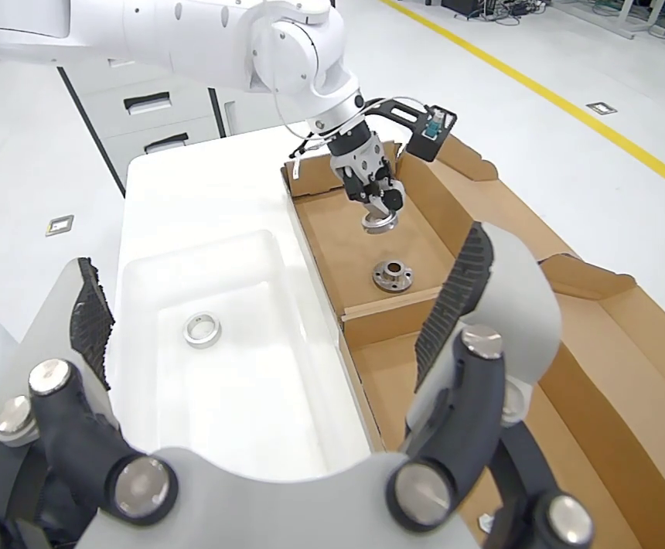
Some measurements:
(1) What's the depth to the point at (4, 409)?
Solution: 72 mm
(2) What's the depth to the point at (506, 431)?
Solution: 85 mm
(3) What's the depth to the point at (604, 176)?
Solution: 1750 mm
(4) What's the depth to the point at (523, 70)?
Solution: 2405 mm
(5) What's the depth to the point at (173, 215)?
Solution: 643 mm
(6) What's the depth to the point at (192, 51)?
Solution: 364 mm
